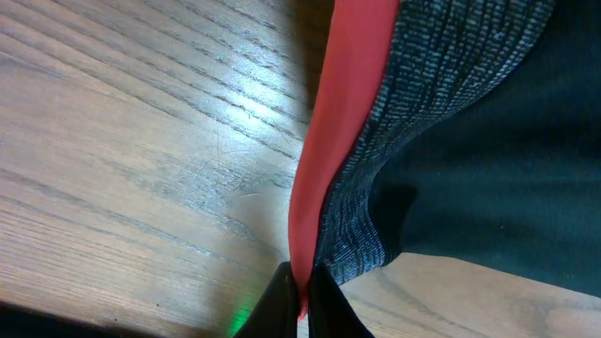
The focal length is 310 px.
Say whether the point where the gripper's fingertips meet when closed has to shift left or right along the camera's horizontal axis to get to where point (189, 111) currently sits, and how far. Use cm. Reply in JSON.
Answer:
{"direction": "left", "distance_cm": 4.5}

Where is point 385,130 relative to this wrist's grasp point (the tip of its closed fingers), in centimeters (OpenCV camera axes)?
(2.7, -4.6, 0.0)

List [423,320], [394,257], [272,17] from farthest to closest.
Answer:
[423,320] > [394,257] > [272,17]

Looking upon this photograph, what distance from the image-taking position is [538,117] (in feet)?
0.37

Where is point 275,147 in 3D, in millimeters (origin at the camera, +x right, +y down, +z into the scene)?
(-12, -9, 130)

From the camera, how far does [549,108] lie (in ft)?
0.36

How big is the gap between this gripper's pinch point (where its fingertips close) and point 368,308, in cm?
11.7

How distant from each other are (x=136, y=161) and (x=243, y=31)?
7.9cm

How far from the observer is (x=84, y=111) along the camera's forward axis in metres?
0.13

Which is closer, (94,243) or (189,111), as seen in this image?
(189,111)

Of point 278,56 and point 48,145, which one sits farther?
point 48,145

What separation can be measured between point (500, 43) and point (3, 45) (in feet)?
0.58

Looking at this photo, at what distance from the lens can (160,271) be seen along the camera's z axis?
7.24 inches

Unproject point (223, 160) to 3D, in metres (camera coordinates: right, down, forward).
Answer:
(-0.036, -0.004, 0.135)

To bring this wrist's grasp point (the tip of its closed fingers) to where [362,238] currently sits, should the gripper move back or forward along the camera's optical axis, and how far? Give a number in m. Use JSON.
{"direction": "forward", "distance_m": 0.038}

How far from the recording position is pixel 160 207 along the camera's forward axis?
15.4 centimetres

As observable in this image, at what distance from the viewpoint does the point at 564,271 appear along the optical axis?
156 mm

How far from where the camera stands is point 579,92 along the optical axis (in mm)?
106

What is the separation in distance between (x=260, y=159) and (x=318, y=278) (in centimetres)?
6.8

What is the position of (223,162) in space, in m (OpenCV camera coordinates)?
(-0.035, -0.003, 0.136)

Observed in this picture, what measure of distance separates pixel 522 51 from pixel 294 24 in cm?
7.7

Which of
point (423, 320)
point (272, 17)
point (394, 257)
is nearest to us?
point (272, 17)

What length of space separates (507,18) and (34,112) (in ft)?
0.60

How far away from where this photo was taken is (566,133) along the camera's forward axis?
0.378ft

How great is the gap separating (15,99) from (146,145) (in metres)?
0.05

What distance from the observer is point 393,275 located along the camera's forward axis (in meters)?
0.17
